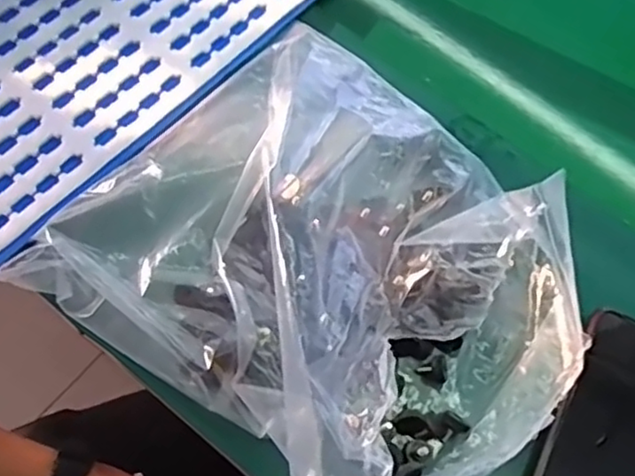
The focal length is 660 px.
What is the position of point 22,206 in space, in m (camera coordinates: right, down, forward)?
(-0.187, -0.021, 0.402)

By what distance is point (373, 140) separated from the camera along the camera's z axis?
1.345ft

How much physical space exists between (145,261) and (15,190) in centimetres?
9.9

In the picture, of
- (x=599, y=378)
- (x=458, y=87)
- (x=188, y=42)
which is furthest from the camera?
(x=599, y=378)

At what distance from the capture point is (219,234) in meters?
0.391

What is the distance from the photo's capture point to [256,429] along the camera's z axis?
36.6cm

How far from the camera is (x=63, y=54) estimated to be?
44.8cm

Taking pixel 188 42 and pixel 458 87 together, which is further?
pixel 458 87

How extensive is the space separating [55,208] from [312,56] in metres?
0.198

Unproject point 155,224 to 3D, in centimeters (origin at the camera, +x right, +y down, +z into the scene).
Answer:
(-10.1, -0.8, 40.5)

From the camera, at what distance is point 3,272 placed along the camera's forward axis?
37.4cm

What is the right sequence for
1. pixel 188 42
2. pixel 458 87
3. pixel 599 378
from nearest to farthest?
pixel 188 42, pixel 458 87, pixel 599 378

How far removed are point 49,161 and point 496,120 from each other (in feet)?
1.038

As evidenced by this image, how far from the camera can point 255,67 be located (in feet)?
1.509

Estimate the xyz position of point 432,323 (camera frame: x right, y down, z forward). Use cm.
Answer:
(6.7, 5.1, 39.6)

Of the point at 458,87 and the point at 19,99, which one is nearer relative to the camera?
the point at 19,99

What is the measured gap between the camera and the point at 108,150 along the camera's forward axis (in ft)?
1.395

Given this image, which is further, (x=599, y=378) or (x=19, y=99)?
(x=599, y=378)

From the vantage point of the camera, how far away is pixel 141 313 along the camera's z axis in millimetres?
387

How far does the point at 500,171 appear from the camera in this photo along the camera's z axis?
0.478 meters

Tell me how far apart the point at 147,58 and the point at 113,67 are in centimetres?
2.5

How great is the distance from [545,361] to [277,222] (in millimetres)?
194

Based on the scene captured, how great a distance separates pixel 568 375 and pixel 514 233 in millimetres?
92
